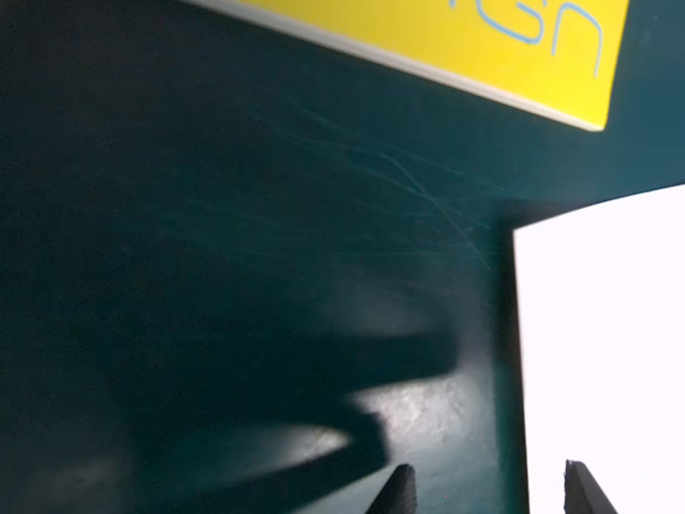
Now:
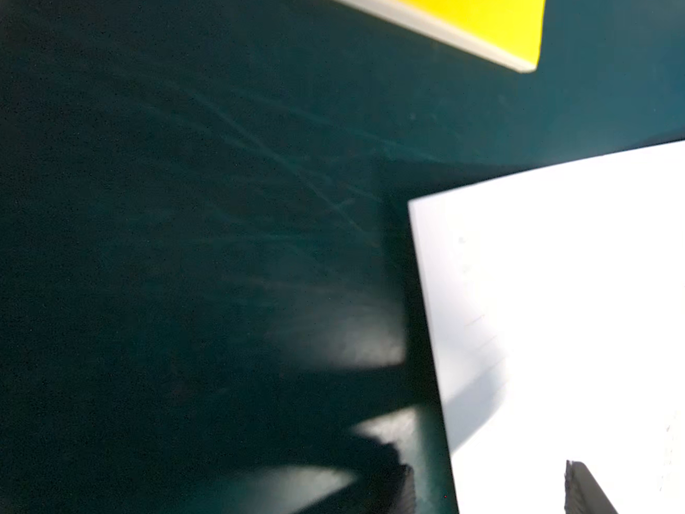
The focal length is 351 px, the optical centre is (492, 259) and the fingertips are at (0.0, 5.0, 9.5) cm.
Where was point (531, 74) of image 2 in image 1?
[600, 132]
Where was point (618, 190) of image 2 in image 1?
[664, 218]
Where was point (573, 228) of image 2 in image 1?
[626, 250]
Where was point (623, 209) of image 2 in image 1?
[667, 234]
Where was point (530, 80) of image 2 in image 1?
[599, 135]
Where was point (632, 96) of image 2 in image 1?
[677, 141]
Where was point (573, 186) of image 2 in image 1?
[627, 217]
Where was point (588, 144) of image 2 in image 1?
[641, 182]
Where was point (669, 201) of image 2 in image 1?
out of view
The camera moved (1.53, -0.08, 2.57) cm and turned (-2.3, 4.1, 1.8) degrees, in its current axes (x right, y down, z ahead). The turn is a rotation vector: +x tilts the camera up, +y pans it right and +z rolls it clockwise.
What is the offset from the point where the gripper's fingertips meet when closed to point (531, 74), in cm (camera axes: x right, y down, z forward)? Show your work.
In image 1: (600, 132)
Lens distortion: small
Corrected for the turn = (600, 132) rotated by (2.3, -4.1, -1.8) degrees = (570, 115)
Parallax in y = 115 − 74 = 41 px
Pixels from centre = 115 − 259 = -144 px
Depth = (focal length × move down − pixels from centre × move ahead) / parallax = (351 × (-0.08) − (-144) × 2.57) / 41 = (-28.08 − (-370.08)) / 41 = 342 / 41 = 8.3 cm
Right of the camera ≈ 0.9 cm
Down from the camera ≈ -4.1 cm
From the fingertips = (right, down, depth) − fingertips = (0.9, -4.1, 8.3) − (0.0, 5.0, 9.5) = (0.9, -9.1, -1.2) cm
Between the fingers? no
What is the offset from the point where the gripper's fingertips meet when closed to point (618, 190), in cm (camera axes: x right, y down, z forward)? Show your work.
In image 1: (664, 218)
Lens distortion: small
Corrected for the turn = (664, 218) rotated by (2.3, -4.1, -1.8) degrees = (633, 200)
Parallax in x = 633 − 618 = 15 px
Pixels from centre = 633 − 492 = 141 px
Depth = (focal length × move right − pixels from centre × move ahead) / parallax = (351 × 1.53 − 141 × 2.57) / 15 = (537.03 − 362.37) / 15 = 174.66 / 15 = 11.6 cm
Right of the camera = (x − centre x) × depth / focal length = (618 − 492) × 11.6 / 351 = 4.2 cm
Down from the camera = (y − centre y) × depth / focal length = (190 − 259) × 11.6 / 351 = -2.3 cm
From the fingertips = (right, down, depth) − fingertips = (4.2, -2.3, 11.6) − (0.0, 5.0, 9.5) = (4.2, -7.3, 2.1) cm
Between the fingers? no
